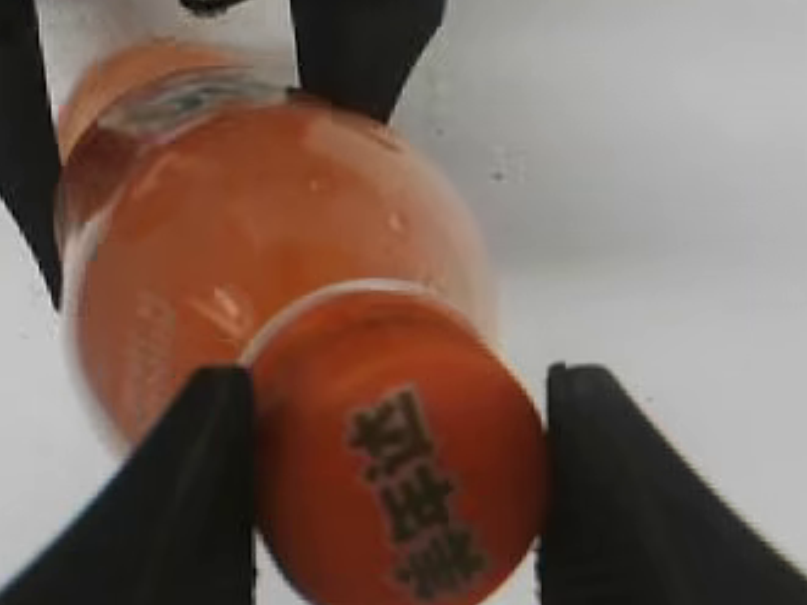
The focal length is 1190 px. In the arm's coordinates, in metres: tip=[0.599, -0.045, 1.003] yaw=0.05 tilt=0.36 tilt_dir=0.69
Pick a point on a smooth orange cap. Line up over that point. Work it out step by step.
Smooth orange cap: at (408, 496)
Going straight down, the gripper lands at: (403, 467)
Offset right in the picture ≈ -0.003 m
Offset up in the picture ≈ 0.002 m
Picture right, in the arm's axes = (cos(yaw), sin(yaw)) = (cos(0.05), sin(0.05)) = (0.999, 0.050)
Picture up, in the arm's axes = (-sin(yaw), cos(yaw)) = (-0.050, 0.999)
Move = offset right · picture right + offset up · picture up = -0.003 · (0.999, 0.050) + 0.002 · (-0.050, 0.999) = (-0.003, 0.002) m
New position = tip + move = (0.599, -0.045) + (-0.003, 0.002) = (0.596, -0.043) m
Length of the move = √((-0.003)² + 0.002²) = 0.004 m
Lined up to begin with (within 0.02 m)? 0.004 < 0.02, so yes
